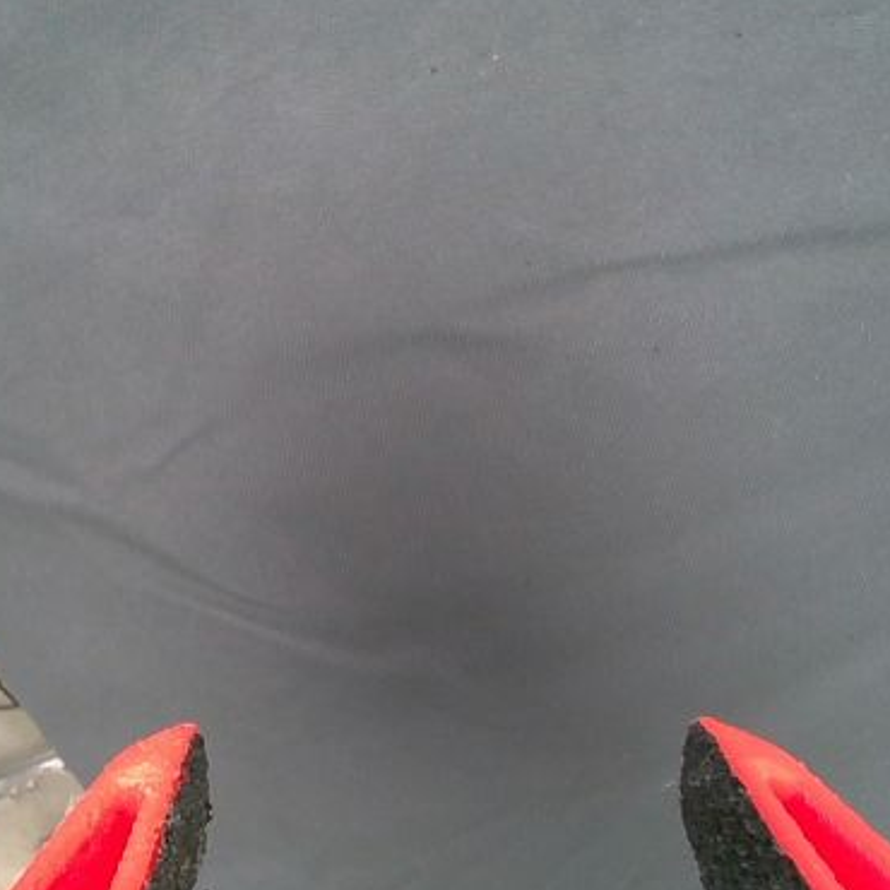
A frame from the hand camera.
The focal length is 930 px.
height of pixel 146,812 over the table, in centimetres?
Its height is 16.9 cm.
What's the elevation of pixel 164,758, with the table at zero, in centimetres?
It's 16.1 cm up.
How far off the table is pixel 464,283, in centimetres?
Its height is 0.0 cm.
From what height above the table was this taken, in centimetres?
It's 23.0 cm up.
